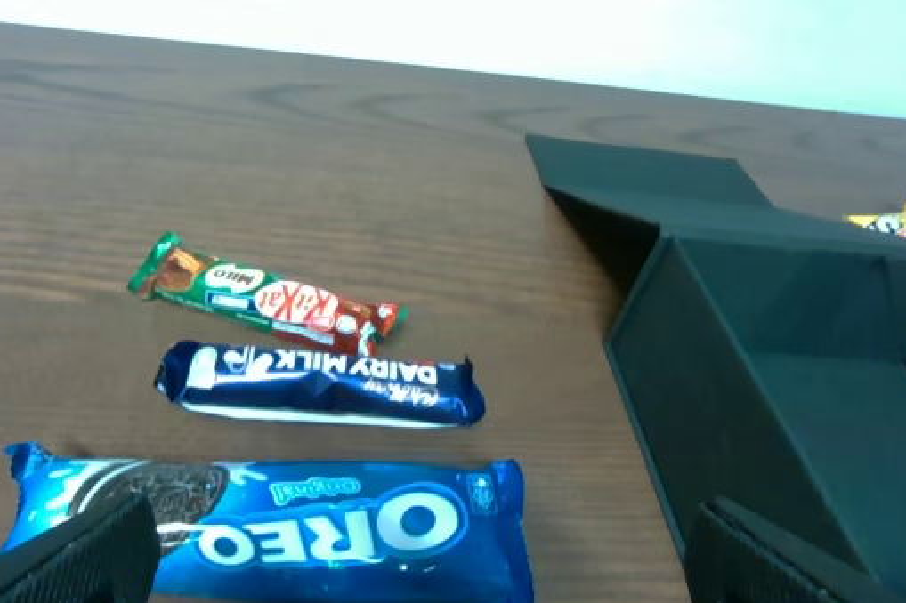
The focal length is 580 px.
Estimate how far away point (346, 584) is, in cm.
18.4
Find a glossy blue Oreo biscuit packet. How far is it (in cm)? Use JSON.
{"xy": [328, 534], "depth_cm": 18.5}
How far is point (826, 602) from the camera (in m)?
0.063
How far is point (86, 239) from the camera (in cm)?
32.8
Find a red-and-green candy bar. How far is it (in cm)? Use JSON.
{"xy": [289, 308], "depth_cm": 28.3}
